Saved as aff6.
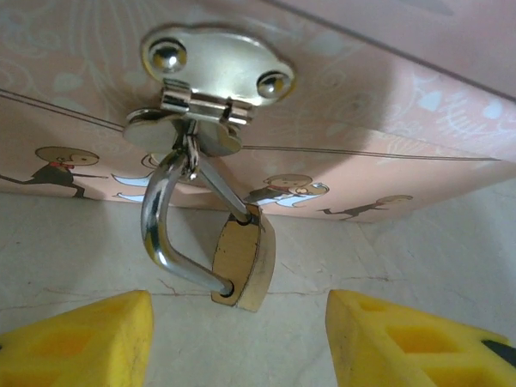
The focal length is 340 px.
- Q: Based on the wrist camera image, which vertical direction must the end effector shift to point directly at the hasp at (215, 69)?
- Camera frame says up.
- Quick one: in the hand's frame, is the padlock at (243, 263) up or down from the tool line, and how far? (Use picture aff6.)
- About 8 millimeters up.
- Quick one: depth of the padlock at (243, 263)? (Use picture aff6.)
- The padlock at (243, 263) sits about 98 millimeters away.
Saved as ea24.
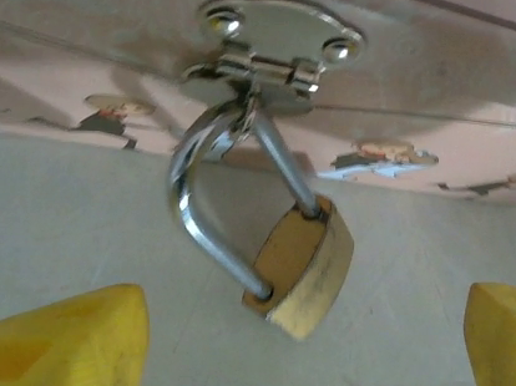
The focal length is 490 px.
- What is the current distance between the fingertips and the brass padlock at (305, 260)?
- I'd put it at 15 millimeters.
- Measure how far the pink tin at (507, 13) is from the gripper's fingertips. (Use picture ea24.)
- Distance is 63 millimeters.
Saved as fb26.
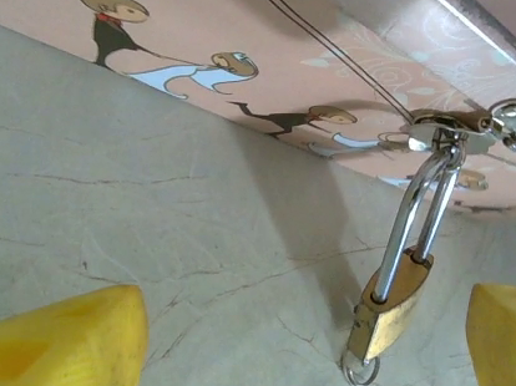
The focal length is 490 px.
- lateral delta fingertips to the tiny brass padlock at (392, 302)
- Just about 25 millimeters to the right.
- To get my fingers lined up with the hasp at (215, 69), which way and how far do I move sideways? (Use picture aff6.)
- 4 millimeters to the left or so.
